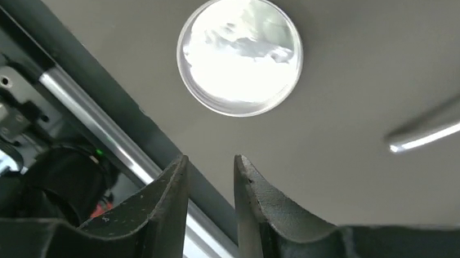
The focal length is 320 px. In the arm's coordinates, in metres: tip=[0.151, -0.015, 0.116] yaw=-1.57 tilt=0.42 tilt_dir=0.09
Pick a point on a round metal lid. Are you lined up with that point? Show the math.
Round metal lid: pixel (239, 47)
Going straight down, the gripper lands at: (218, 87)
Error right in the picture ~ 0.015 m
Error up in the picture ~ 0.030 m
Picture right, in the arm's axes = (cos(yaw), sin(yaw)) = (cos(-1.57), sin(-1.57)) = (0.001, -1.000)
Picture up, in the arm's axes = (-sin(yaw), cos(yaw)) = (1.000, 0.001)
Move = error right * picture right + error up * picture up = 0.015 * (0.001, -1.000) + 0.030 * (1.000, 0.001) = (0.030, -0.015) m
Goal = tip + move = (0.151, -0.015) + (0.030, -0.015) = (0.181, -0.030) m
Distance to move = sqrt(0.030**2 + (-0.015)**2) = 0.034 m
Lined up (within 0.02 m)? 0.034 >= 0.02, so no
